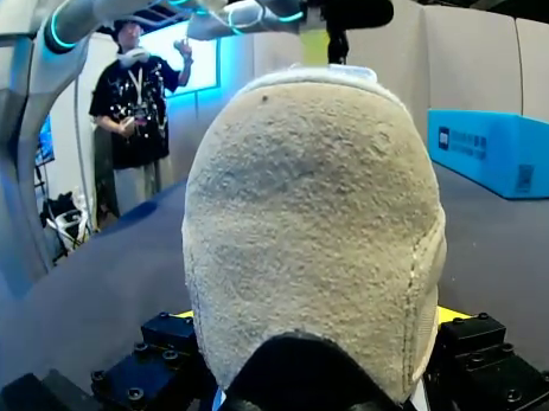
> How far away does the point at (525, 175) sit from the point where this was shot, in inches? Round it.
10 inches
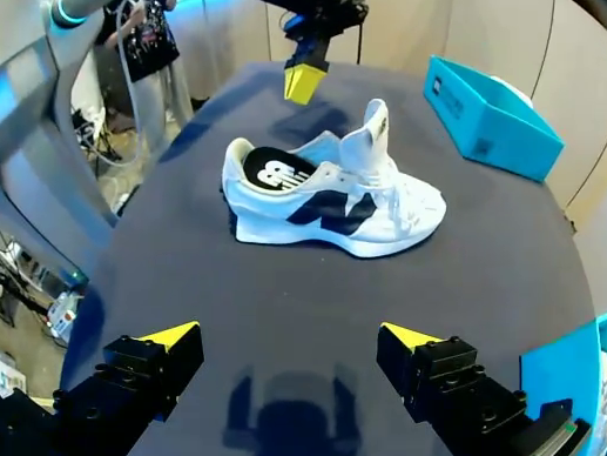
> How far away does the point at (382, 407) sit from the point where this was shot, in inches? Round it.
8 inches
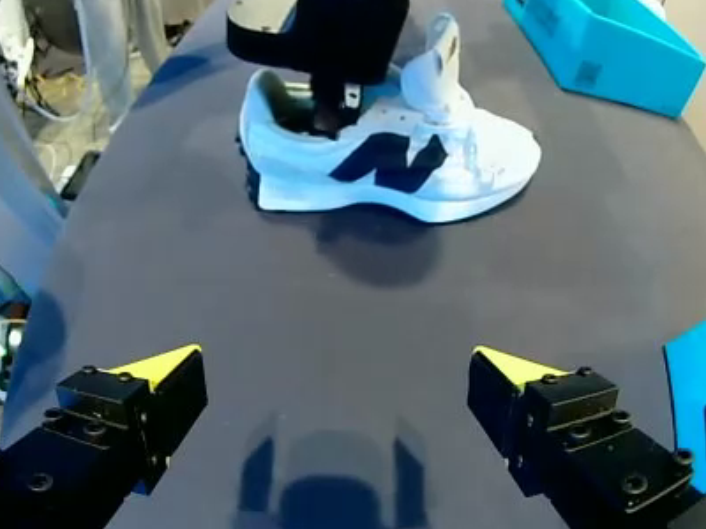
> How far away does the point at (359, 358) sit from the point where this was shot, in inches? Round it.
11 inches
